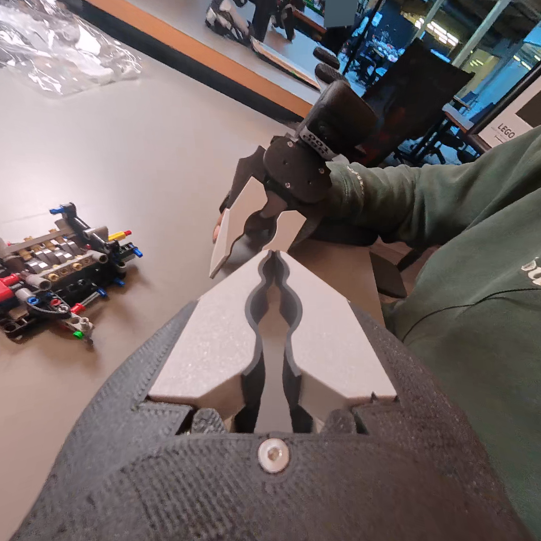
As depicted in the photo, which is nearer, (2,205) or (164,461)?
(164,461)

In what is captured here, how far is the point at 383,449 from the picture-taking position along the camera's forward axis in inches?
1.96

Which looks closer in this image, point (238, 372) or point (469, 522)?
point (469, 522)

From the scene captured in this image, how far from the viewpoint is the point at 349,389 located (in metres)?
0.065

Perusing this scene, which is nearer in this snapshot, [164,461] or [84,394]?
[164,461]

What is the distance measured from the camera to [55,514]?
1.78 inches

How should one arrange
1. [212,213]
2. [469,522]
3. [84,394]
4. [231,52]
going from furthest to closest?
1. [231,52]
2. [212,213]
3. [84,394]
4. [469,522]

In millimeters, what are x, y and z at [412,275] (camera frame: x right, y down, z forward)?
(790, 25, 1421)

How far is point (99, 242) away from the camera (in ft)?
0.683

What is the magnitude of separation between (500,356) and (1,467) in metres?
0.347

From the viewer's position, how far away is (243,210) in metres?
0.244

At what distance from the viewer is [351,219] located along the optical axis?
403 millimetres

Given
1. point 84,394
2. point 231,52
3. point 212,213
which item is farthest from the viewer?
point 231,52

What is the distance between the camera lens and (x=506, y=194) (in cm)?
30.2

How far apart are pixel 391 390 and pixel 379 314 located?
30.3 centimetres

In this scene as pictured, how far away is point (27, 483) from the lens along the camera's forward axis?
14.2cm

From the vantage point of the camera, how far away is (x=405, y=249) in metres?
2.085

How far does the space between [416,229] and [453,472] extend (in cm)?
44.3

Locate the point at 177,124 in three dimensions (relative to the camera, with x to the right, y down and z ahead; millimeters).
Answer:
(-154, -243, 443)

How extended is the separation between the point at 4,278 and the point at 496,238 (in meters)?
0.430

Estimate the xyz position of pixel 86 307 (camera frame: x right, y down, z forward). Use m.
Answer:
(-0.147, 0.030, 0.211)

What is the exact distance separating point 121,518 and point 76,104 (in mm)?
487

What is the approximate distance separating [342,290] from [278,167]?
0.590 feet
